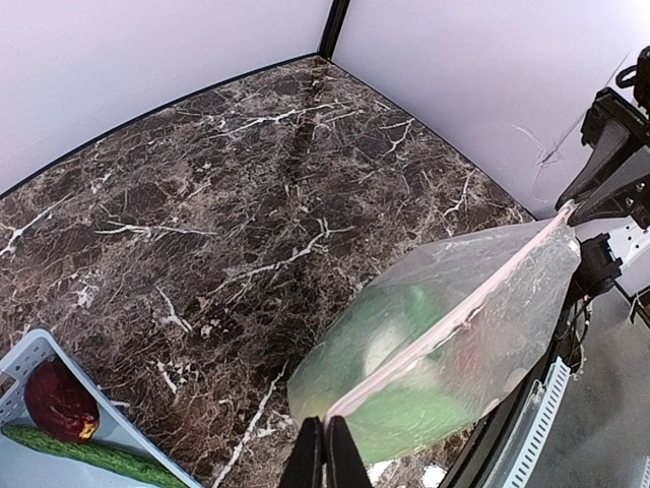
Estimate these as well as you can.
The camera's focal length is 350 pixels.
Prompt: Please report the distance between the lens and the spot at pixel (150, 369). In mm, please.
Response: ~335 millimeters

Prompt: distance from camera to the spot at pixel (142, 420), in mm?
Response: ~302 millimeters

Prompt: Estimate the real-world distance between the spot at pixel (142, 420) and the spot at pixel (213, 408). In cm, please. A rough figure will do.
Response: ~8 centimeters

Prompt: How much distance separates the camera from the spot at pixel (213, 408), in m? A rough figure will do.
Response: ~0.33 meters

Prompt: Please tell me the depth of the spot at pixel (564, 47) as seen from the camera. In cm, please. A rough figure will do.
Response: ~47 centimeters

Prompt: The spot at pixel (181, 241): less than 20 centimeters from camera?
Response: no

